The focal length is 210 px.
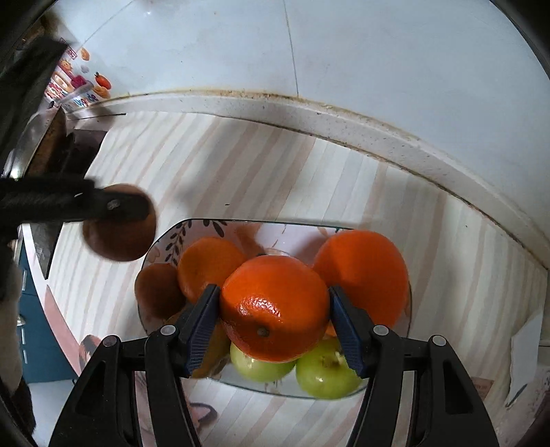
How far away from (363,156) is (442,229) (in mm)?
131

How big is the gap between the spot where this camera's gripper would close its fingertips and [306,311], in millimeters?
45

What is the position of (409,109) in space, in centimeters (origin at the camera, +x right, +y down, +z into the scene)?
(13.3, -12.2, 14.9)

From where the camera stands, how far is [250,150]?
255 millimetres

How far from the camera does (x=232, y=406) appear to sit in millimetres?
175

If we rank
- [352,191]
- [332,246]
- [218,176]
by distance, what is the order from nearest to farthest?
[332,246]
[352,191]
[218,176]

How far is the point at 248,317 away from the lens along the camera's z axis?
0.287ft

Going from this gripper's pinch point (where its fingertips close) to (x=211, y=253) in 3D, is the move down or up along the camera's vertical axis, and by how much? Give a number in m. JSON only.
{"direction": "up", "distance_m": 0.020}

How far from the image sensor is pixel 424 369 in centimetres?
5.2

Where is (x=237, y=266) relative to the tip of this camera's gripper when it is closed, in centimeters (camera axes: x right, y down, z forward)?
(-3.1, -1.0, 4.1)

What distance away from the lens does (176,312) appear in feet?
0.561

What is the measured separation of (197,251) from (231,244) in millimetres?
30

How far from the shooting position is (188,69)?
21.1 centimetres

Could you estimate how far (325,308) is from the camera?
0.092m

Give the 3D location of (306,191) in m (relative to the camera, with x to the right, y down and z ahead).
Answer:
(0.035, -0.046, 0.228)

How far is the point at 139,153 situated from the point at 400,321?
43.4 centimetres

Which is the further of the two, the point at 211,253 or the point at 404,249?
the point at 404,249

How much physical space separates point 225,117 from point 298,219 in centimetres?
19.8

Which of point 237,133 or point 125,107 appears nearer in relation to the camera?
point 237,133

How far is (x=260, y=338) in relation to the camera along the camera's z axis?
0.086 meters

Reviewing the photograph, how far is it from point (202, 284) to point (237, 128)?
22.0 cm

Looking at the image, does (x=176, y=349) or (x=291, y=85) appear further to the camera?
(x=291, y=85)

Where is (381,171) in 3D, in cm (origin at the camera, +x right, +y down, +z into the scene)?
(12.7, -7.3, 21.9)

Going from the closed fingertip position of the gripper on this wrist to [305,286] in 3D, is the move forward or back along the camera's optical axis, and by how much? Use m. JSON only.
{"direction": "back", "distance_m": 0.038}

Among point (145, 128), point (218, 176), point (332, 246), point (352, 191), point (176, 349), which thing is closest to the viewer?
point (176, 349)

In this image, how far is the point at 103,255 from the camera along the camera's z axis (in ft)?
0.411

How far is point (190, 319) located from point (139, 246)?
0.095m
